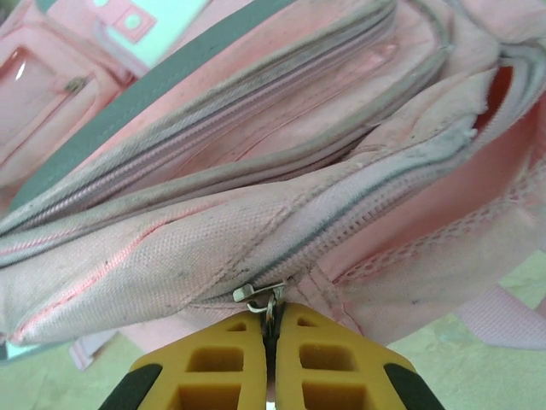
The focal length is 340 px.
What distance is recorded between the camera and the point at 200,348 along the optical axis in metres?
0.07

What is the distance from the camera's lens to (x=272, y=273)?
0.285ft

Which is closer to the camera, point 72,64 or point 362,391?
point 362,391

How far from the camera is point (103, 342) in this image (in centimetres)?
29.1

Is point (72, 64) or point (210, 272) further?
point (72, 64)

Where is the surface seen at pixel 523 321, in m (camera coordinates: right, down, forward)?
(0.160, 0.075, 0.211)

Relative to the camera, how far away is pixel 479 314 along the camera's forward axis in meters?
0.22

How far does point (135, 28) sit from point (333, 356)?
0.26 meters

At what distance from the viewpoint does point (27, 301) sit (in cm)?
8.9

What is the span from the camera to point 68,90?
0.24m

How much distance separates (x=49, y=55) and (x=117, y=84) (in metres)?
0.07

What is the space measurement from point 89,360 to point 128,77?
0.24 metres

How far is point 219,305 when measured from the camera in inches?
3.54

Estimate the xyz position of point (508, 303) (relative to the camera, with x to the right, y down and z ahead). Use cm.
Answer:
(15.3, 6.5, 21.6)

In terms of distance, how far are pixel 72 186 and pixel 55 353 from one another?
0.938 feet

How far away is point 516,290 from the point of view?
21.8cm

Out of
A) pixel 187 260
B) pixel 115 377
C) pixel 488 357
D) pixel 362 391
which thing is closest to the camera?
pixel 362 391

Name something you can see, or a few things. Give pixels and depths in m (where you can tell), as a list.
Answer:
- side zip (341, 231)
- slider (257, 293): 0.087 m
